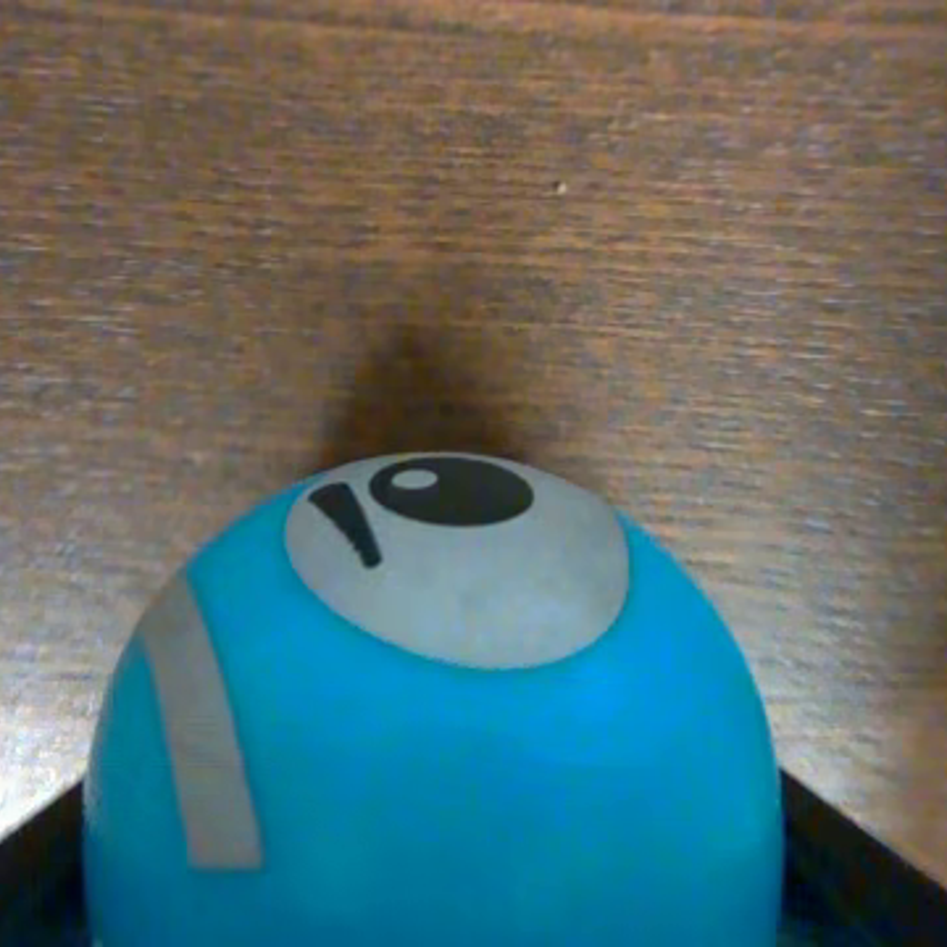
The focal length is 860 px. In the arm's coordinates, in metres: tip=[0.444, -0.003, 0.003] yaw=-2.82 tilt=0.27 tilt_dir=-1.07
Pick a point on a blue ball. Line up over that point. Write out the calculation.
Blue ball: at (435, 740)
Spot straight below the gripper: (440, 718)
Error right in the picture ~ 0.002 m
Error up in the picture ~ 0.022 m (measured in the arm's xy plane; from this camera angle, the point appears below the landing spot)
Picture right, in the arm's axes = (cos(yaw), sin(yaw)) = (cos(-2.82), sin(-2.82)) = (-0.949, -0.316)
Picture up, in the arm's axes = (-sin(yaw), cos(yaw)) = (0.316, -0.949)
Move = error right * picture right + error up * picture up = 0.002 * (-0.949, -0.316) + 0.022 * (0.316, -0.949) = (0.005, -0.022) m
Target = tip + move = (0.444, -0.003) + (0.005, -0.022) = (0.449, -0.025) m
Length of the move = sqrt(0.005**2 + (-0.022)**2) = 0.023 m
Lined up already (within 0.02 m)? 0.023 >= 0.02, so no
